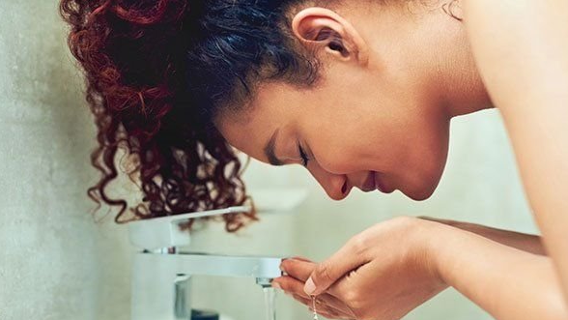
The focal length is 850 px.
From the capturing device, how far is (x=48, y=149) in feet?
3.66

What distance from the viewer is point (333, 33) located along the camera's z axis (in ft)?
2.94

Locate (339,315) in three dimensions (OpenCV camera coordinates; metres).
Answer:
(0.07, 0.19, 1.03)

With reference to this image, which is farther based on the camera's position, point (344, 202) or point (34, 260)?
point (344, 202)

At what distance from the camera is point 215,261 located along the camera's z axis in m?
1.10

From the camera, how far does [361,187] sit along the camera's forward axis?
106 cm

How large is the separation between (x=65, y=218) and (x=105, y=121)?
0.15m

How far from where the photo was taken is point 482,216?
1.45m

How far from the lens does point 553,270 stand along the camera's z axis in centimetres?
72

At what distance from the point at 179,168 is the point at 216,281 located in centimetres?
31

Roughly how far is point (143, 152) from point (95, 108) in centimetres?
9

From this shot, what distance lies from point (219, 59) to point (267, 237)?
0.60 m

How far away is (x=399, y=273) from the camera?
0.89m

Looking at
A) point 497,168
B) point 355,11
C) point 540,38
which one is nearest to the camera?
point 540,38

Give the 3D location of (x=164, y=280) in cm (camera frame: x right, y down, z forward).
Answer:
(-16, 17, 116)

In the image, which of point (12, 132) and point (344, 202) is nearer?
point (12, 132)

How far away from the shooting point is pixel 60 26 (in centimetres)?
114

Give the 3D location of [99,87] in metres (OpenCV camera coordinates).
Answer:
(-0.22, -0.09, 1.02)

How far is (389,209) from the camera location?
4.77 ft

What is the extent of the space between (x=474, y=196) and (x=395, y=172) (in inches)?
18.8

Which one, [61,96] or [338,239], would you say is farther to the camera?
[338,239]

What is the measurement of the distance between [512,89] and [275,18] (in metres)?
0.30

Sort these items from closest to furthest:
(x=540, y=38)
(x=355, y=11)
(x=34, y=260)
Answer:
(x=540, y=38) < (x=355, y=11) < (x=34, y=260)
